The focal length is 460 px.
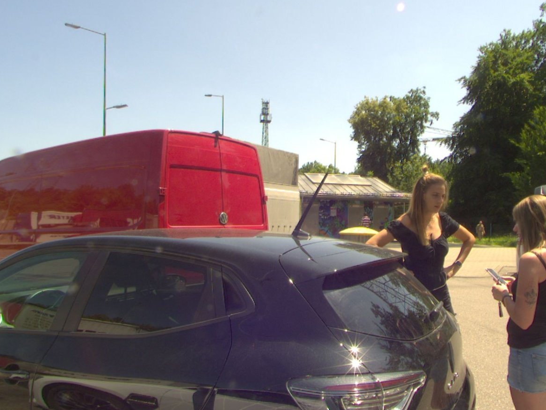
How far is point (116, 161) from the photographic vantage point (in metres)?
5.50

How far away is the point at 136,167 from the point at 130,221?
59cm

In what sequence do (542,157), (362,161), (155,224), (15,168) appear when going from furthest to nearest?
1. (362,161)
2. (542,157)
3. (15,168)
4. (155,224)

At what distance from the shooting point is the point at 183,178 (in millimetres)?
5220

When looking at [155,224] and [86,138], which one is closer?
[155,224]

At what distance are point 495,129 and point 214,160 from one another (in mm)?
53533

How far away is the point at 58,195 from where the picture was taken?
6264 mm

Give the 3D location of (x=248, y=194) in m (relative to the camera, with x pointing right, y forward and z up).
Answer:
(-0.31, 5.99, 0.13)

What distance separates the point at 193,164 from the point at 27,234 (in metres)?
3.01

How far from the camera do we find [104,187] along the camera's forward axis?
5.59 metres

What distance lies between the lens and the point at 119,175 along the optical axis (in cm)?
545

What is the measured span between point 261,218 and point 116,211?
71.4 inches

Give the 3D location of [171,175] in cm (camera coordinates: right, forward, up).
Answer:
(-110, 510, 30)

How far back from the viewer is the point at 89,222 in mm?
5733

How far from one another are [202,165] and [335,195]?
2261cm

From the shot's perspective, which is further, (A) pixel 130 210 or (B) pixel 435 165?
(B) pixel 435 165

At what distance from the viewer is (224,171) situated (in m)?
5.64

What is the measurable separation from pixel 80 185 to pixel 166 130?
158 cm

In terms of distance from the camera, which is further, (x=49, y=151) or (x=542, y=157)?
(x=542, y=157)

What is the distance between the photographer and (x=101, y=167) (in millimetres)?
5686

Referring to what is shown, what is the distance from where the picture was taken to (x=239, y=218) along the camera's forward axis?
5786mm

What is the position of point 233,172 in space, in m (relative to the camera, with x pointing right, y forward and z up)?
(-0.49, 5.80, 0.39)

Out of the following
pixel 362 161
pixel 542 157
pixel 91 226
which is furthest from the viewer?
pixel 362 161
